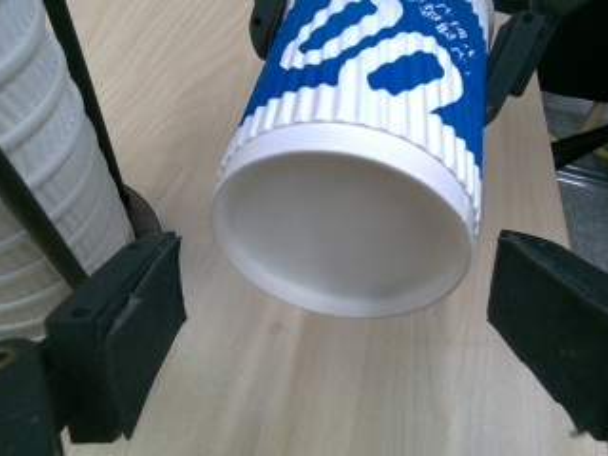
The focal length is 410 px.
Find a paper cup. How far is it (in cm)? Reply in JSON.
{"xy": [348, 200], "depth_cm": 7.7}
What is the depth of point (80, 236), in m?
0.14
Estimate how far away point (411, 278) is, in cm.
9.0
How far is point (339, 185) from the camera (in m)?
0.07
